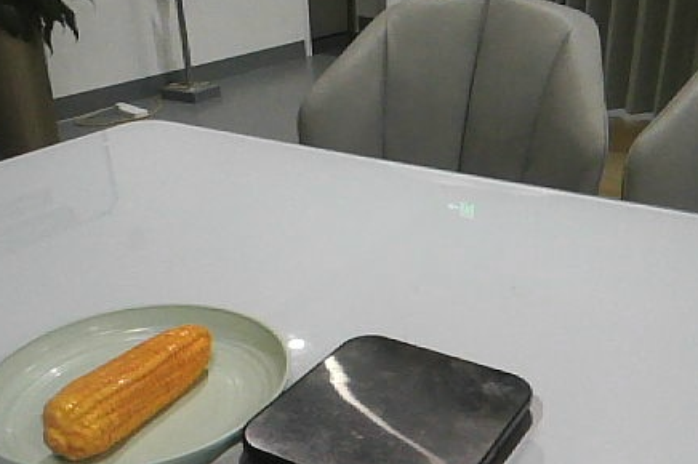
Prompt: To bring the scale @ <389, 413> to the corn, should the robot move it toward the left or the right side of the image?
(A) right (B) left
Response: (B) left

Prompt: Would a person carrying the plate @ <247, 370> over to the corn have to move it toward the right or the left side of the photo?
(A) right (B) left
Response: (B) left

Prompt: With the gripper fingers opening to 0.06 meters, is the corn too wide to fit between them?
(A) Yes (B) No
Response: (B) No

